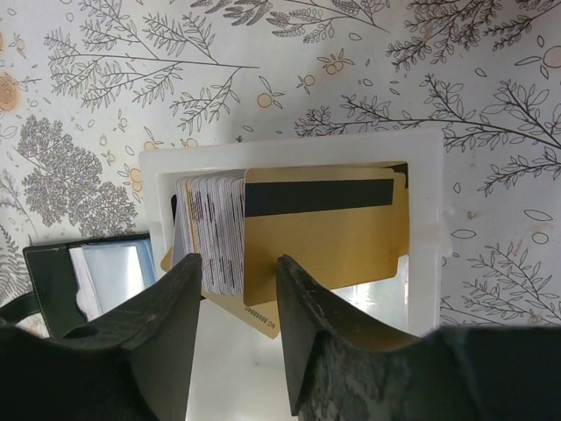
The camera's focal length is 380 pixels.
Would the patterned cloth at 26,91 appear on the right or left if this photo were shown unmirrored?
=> left
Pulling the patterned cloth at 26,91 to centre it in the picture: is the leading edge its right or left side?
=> right
